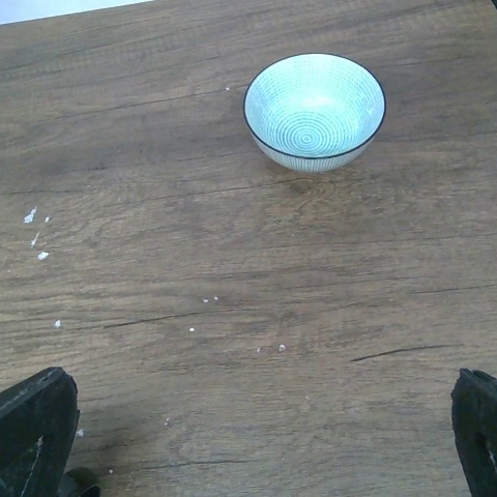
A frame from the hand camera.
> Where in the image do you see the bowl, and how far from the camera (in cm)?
(314,109), 36.5 centimetres
